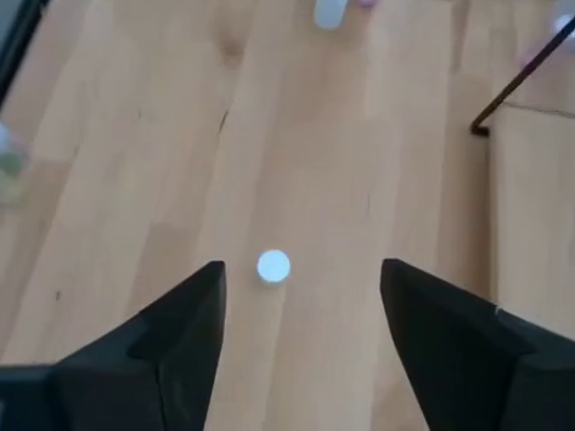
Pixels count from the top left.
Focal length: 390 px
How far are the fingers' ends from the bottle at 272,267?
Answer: 8.3 in
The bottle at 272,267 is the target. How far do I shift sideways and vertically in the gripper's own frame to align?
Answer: 0.3 in left; 4.0 in down
